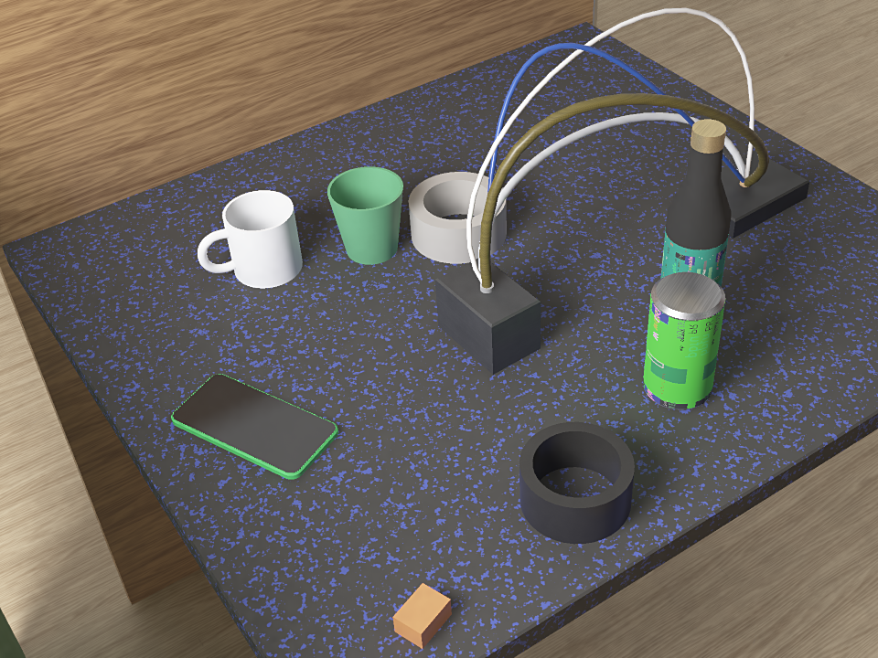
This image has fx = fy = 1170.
Seen from the camera, the mug at (x=258, y=249) lies at a depth of 1.25 m.
The camera sees the phone at (x=255, y=426) at a depth of 1.11 m.
The distance from the camera to the cup at (x=369, y=226) is 1.26 m.
